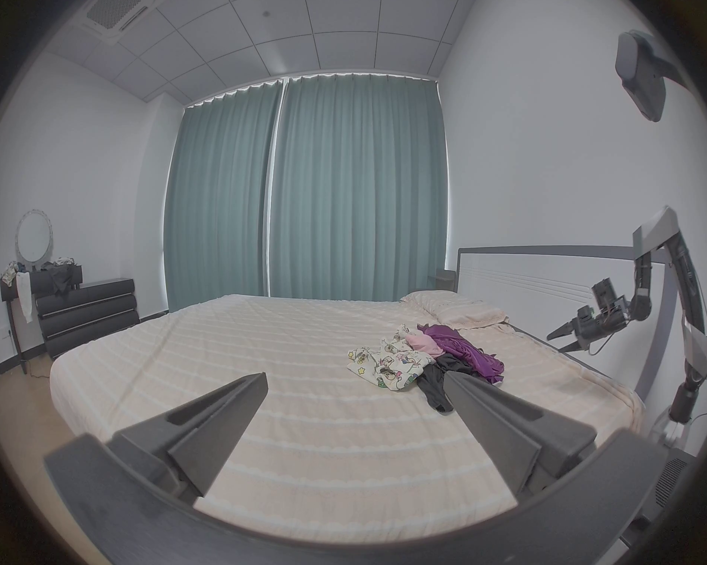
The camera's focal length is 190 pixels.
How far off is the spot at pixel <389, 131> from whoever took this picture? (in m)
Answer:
Maybe 1.65 m.
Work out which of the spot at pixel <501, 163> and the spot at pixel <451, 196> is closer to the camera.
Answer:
The spot at pixel <501, 163>.
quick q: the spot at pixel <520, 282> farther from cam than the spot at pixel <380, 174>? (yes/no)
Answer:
no
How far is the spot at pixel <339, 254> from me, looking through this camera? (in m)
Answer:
Approximately 1.84 m.
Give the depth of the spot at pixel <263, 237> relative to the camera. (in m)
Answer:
Close to 1.80 m.
